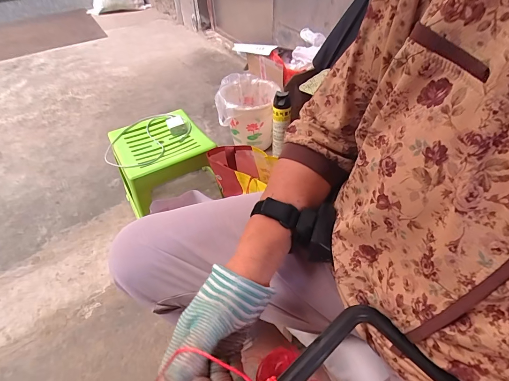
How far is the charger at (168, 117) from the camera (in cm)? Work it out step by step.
Endpoints: (115, 167), (175, 115)
True size ≈ 23.7 cm
Size in the image = √((175 − 115)² + (167 − 115)²) = 79 px
Focal length ≈ 300 px
Distance from the camera = focal length × true size ÷ size in the image = 300 × 23.7 ÷ 79 = 90.0 cm
